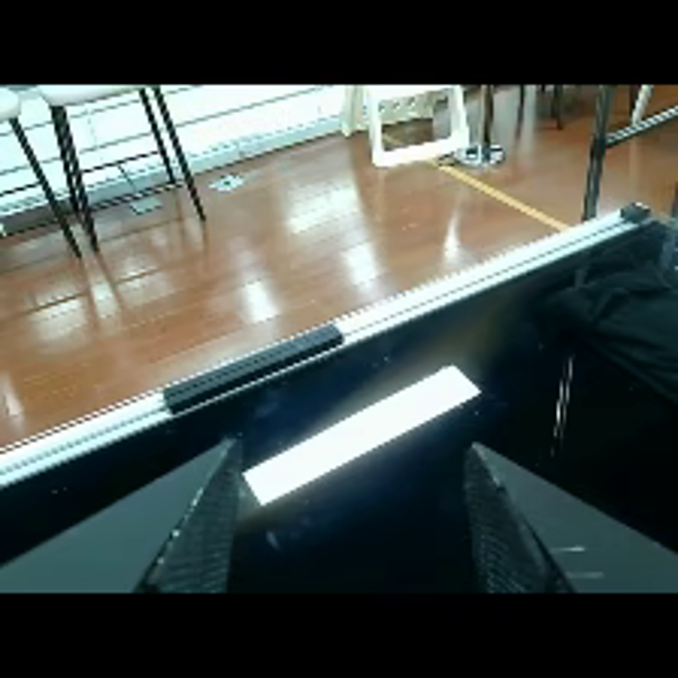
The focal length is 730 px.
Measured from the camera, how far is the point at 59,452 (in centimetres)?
95.8

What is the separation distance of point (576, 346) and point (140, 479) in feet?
2.229

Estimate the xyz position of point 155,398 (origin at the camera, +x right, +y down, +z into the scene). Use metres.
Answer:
(-0.240, 0.068, 1.023)

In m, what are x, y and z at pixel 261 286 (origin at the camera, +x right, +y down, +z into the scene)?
(-0.213, -0.214, 2.418)

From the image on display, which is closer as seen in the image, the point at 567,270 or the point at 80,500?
the point at 80,500

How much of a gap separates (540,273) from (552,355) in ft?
0.549

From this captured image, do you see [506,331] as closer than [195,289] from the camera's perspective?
Yes

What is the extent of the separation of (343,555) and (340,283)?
1.563 meters

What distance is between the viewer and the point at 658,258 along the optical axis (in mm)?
1259

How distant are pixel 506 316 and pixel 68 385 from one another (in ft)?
4.468

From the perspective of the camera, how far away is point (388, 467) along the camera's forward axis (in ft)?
3.179

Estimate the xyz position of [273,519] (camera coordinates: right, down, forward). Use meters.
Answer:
(-0.064, 0.209, 0.896)

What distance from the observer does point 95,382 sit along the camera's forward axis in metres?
2.062

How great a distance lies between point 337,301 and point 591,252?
3.606 ft

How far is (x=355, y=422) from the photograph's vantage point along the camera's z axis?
1006 millimetres

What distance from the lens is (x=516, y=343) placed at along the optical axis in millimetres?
1161

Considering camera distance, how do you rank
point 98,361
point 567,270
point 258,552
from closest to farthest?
point 258,552
point 567,270
point 98,361

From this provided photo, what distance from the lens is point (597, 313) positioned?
3.633 ft

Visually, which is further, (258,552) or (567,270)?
(567,270)

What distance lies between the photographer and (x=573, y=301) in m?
1.145

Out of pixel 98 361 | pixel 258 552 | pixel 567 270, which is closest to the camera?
pixel 258 552

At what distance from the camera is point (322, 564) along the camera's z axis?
894mm

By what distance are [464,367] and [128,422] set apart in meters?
0.504
